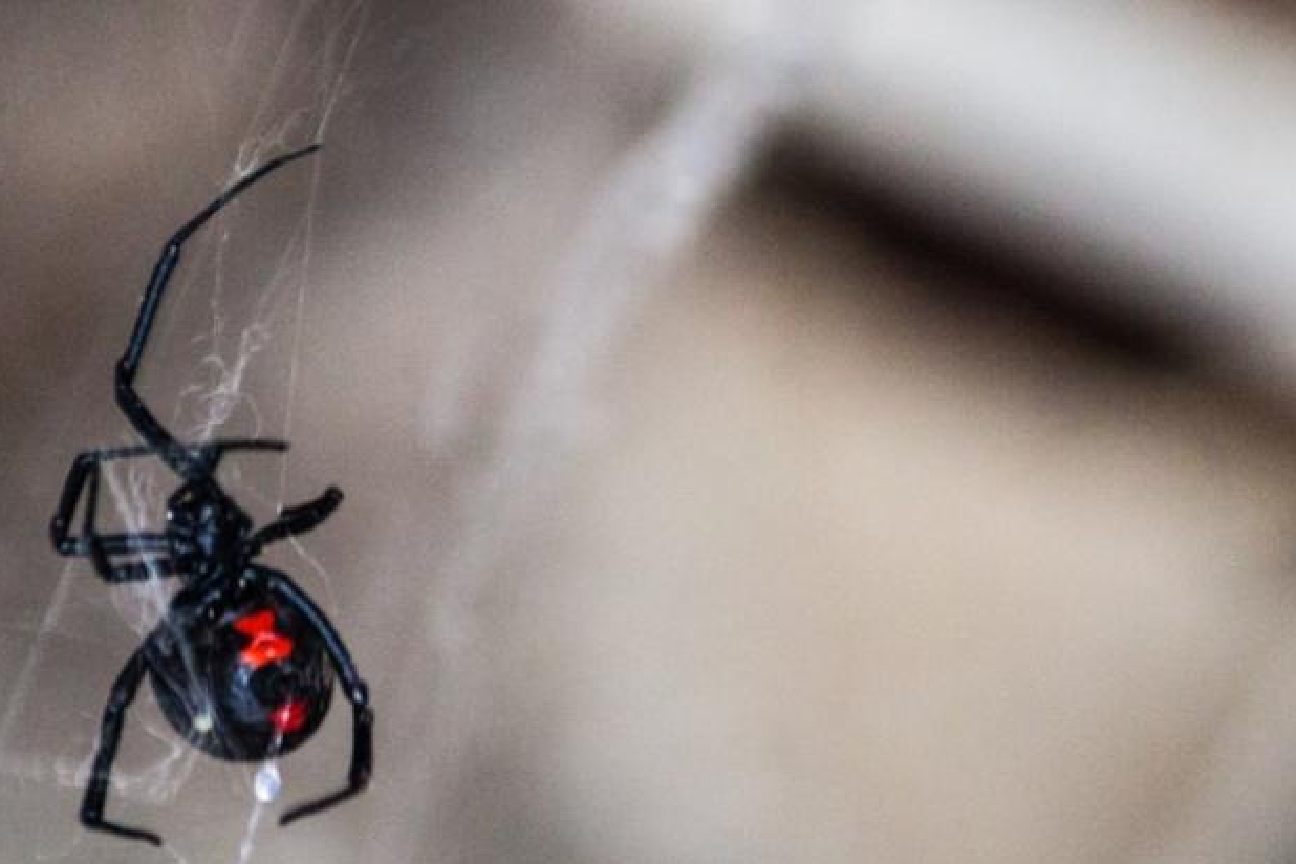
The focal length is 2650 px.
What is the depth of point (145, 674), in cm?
13.5
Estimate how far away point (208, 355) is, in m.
0.119
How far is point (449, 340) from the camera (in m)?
0.195
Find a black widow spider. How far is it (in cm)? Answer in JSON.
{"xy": [223, 600], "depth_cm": 13.6}
